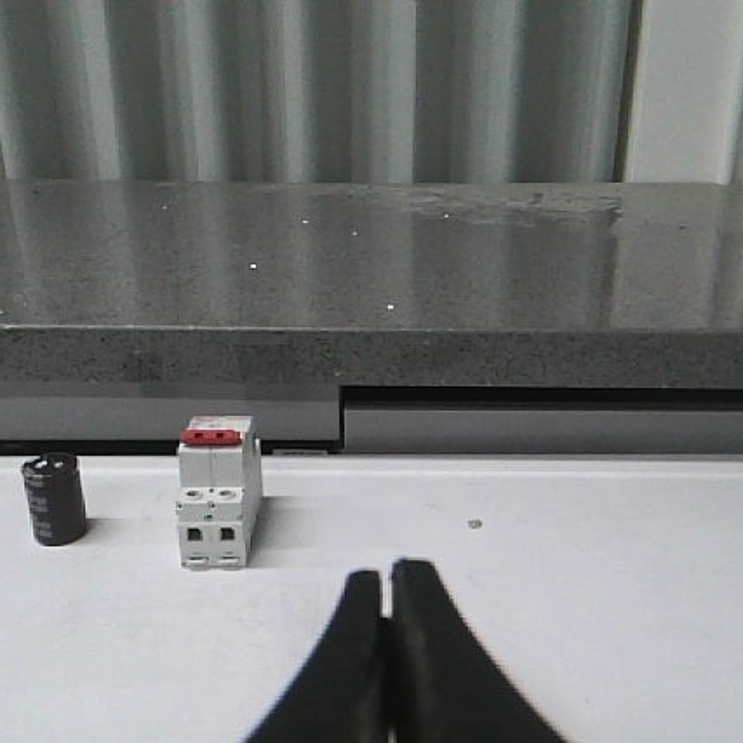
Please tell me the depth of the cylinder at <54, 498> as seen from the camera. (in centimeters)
48.1 centimeters
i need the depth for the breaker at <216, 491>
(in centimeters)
46.3 centimeters
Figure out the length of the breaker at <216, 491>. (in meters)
0.083 meters
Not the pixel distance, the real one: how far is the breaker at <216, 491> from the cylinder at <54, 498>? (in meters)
0.095 meters
